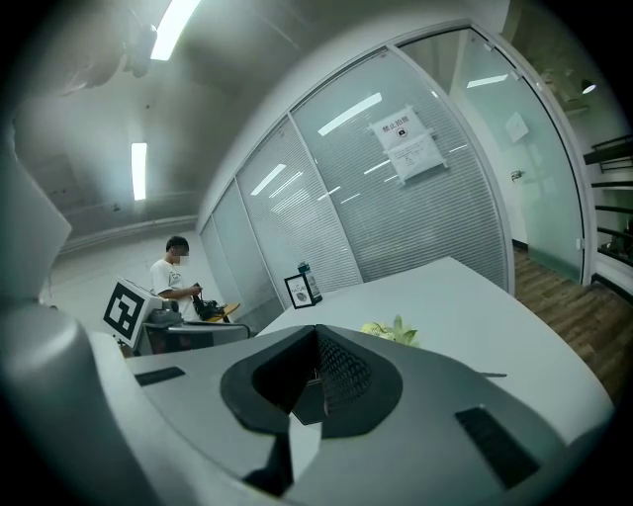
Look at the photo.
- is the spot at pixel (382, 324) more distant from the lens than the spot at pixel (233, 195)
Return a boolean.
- False
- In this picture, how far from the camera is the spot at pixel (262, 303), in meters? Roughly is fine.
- 2.1 m
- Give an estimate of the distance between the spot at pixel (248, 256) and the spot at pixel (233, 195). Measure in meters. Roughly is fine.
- 0.9 m
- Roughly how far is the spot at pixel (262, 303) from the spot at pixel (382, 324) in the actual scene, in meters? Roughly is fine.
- 2.0 m
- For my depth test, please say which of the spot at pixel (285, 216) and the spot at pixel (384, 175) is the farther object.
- The spot at pixel (285, 216)
